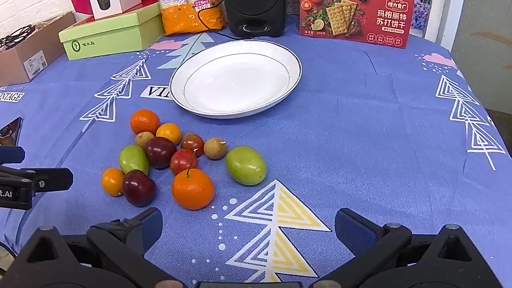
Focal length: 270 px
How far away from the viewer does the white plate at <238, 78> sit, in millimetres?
about 422 mm

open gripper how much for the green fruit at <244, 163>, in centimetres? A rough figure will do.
about 4 cm

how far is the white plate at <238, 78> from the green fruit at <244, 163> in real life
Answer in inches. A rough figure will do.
about 8 in

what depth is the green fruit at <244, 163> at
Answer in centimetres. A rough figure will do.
about 26 cm

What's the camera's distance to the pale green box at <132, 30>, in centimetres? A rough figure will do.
about 51 cm

